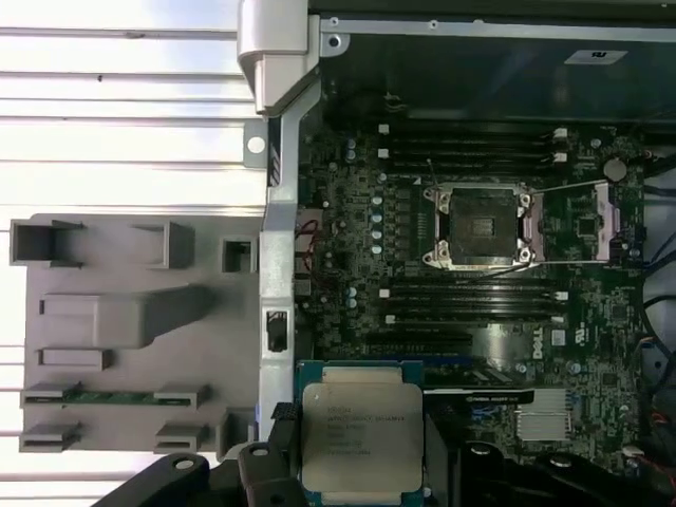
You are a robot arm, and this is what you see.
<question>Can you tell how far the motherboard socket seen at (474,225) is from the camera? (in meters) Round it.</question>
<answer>0.36 m</answer>
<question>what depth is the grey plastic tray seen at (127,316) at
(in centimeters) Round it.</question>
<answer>23 cm</answer>
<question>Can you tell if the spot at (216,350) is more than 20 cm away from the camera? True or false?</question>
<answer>true</answer>
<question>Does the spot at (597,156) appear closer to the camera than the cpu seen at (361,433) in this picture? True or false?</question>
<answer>false</answer>
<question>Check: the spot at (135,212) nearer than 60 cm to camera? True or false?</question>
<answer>true</answer>
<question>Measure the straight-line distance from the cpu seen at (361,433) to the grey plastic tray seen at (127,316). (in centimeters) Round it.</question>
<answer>15 cm</answer>
